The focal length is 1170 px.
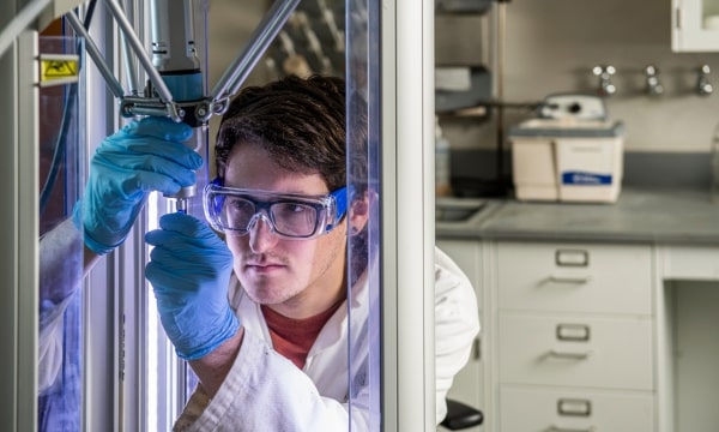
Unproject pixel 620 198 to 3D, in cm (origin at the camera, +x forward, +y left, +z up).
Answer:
(341, -76, 5)

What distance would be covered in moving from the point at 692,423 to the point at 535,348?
0.59 metres

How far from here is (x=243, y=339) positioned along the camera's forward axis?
103 centimetres

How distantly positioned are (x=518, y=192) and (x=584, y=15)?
606mm

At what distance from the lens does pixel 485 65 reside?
3643 mm

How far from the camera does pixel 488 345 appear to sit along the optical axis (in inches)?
121

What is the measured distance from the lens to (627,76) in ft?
11.7

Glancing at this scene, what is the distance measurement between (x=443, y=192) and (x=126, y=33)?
274 centimetres

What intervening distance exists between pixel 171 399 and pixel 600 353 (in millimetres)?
2097

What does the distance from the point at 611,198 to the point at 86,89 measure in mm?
2526

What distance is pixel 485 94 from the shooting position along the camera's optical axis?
363 centimetres

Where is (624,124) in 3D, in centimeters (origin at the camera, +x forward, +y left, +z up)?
(357, -81, 28)

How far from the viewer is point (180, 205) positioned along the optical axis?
1029 mm

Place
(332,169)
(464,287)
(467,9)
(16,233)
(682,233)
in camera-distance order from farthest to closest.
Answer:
(467,9)
(682,233)
(464,287)
(332,169)
(16,233)

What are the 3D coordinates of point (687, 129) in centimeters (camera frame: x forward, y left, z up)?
(353, -99, 26)

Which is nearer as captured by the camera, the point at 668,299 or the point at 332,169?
the point at 332,169

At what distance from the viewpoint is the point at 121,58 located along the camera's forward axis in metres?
1.07

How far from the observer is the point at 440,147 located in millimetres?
3508

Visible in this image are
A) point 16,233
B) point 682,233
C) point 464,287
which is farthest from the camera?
point 682,233

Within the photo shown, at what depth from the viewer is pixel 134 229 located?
106 cm

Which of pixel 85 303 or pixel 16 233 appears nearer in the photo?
pixel 16 233

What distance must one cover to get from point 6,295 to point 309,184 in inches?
12.5

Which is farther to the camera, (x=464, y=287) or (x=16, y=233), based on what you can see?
(x=464, y=287)
